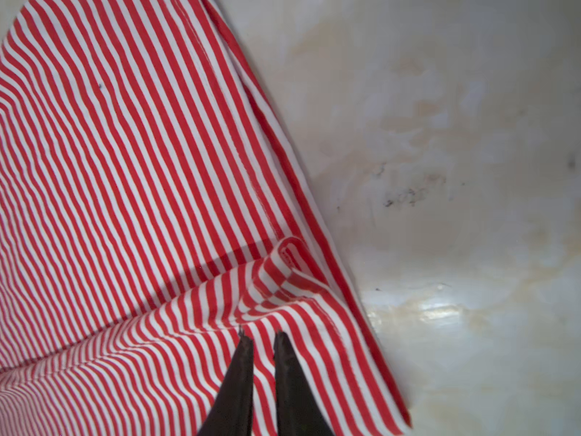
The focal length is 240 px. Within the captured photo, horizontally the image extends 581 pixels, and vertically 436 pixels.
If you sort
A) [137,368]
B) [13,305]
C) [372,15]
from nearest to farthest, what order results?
[372,15], [137,368], [13,305]

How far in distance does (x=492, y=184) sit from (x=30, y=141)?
11.17 inches

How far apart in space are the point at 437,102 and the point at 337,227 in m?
0.066

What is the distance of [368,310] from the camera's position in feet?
0.430

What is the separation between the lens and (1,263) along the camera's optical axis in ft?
0.596

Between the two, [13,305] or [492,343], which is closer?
[492,343]

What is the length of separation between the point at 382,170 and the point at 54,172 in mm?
216

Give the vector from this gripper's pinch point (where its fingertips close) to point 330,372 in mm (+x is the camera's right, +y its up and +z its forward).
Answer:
(32, -30, 41)

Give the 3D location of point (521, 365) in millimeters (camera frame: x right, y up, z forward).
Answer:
(100, -60, 122)

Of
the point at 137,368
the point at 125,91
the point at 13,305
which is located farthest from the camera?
the point at 13,305

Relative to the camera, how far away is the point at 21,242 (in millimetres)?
172

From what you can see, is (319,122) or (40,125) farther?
(40,125)

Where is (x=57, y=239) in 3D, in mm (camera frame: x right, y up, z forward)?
(-176, -16, 166)

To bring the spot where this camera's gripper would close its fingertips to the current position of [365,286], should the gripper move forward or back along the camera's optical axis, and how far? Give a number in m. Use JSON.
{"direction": "forward", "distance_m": 0.034}

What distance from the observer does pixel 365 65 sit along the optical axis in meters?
0.113

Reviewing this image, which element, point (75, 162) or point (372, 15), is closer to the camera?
point (372, 15)

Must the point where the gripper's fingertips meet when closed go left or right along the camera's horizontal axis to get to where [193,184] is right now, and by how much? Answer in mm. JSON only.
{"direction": "left", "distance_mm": 45}

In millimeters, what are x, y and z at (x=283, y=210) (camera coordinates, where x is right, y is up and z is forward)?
(-5, 4, 130)

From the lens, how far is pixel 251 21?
119 mm

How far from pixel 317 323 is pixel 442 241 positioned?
0.069 meters

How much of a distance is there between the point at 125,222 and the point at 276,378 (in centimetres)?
13.5

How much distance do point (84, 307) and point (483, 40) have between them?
274 mm

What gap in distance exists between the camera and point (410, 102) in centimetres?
11.3

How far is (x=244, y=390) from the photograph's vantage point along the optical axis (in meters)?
0.067

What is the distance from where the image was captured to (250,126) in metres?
0.123

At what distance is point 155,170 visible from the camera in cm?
14.1

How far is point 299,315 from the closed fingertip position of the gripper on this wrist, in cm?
4.0
